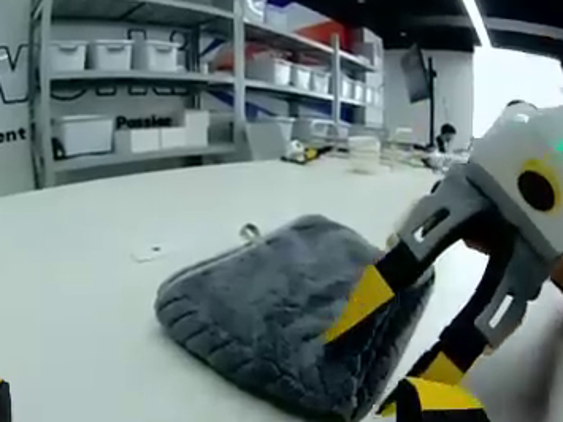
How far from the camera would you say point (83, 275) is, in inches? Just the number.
12.4

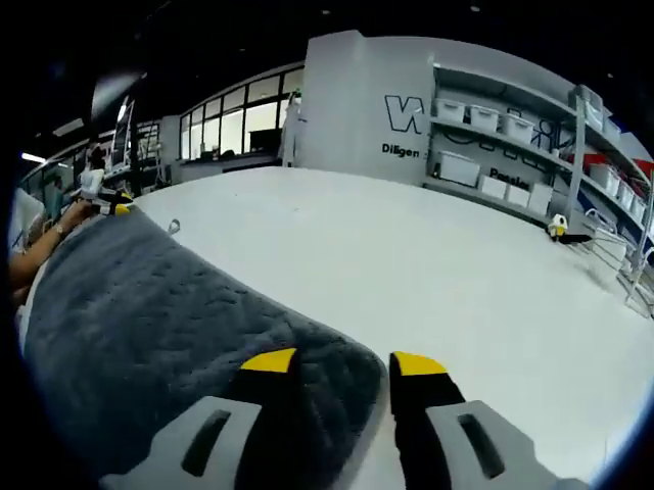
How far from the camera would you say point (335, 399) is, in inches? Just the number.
3.7

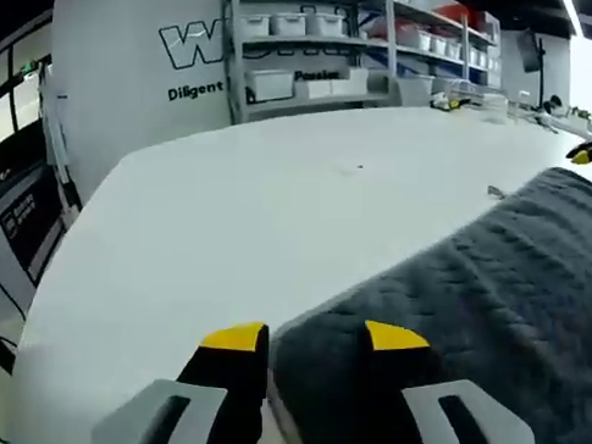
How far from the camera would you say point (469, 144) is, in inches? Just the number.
19.7

